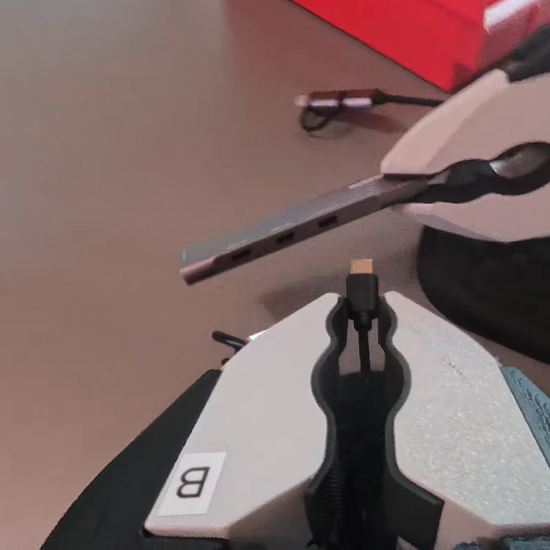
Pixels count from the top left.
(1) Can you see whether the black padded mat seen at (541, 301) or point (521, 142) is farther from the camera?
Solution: black padded mat seen at (541, 301)
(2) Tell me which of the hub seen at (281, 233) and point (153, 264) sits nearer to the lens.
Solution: hub seen at (281, 233)
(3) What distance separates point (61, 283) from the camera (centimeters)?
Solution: 23.8
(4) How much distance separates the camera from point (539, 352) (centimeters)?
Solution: 17.7
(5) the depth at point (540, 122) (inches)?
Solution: 5.6
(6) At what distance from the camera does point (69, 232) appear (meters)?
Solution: 0.257
